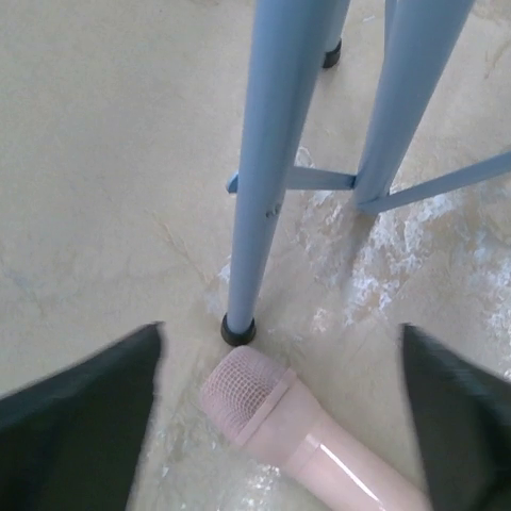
In the image, the sideways direction away from the stand leg at (425, 26) for the gripper is left.
In distance from the camera, the stand leg at (425, 26) compared with the grey pole at (293, 23) is farther.
The grey pole at (293, 23), compared to the stand leg at (425, 26), appears on the left side in the image.
